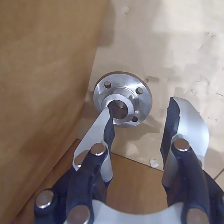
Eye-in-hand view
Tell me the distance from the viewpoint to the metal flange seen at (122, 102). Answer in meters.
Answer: 0.14 m
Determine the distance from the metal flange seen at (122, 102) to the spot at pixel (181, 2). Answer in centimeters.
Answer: 9 cm
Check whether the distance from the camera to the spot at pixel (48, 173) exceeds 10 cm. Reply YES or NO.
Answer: YES
